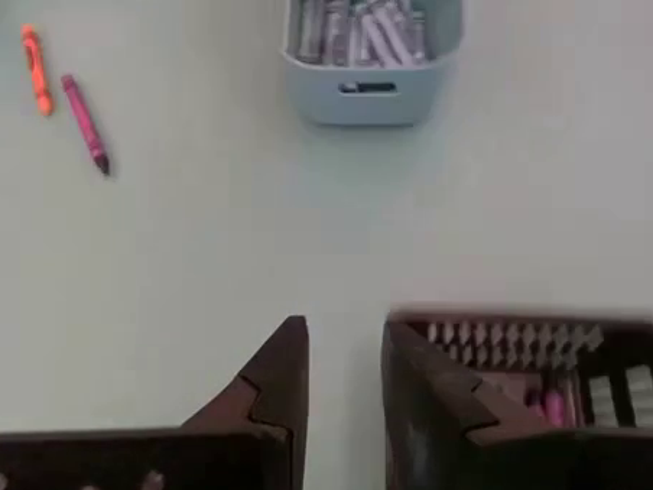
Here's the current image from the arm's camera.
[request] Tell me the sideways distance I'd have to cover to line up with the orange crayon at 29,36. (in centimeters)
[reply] 21.5 centimetres left
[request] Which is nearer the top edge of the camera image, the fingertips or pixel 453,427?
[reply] The fingertips
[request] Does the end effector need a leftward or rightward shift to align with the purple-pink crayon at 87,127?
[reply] Left
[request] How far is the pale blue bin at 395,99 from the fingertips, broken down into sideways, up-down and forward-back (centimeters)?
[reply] 4.0 centimetres right, then 4.9 centimetres up, then 17.9 centimetres forward
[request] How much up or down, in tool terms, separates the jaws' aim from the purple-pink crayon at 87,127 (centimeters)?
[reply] 3.0 centimetres up
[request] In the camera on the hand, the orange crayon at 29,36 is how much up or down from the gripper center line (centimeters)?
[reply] 9.1 centimetres up
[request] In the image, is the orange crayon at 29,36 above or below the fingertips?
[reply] Above
